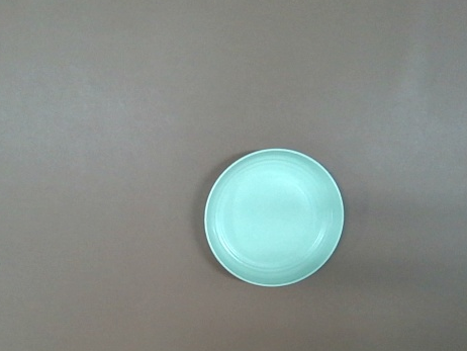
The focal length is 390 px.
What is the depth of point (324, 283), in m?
0.607
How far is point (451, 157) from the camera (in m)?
0.570
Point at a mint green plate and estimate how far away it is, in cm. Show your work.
Location: (274, 205)
Endpoints: (204, 217), (343, 217)
Size in pixels = 343 - 204 = 139 px
True size ≈ 20.2 cm
Distance = focal length * true size / size in pixels = 390 * 20.2 / 139 = 56.7 cm
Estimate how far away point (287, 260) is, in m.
0.595
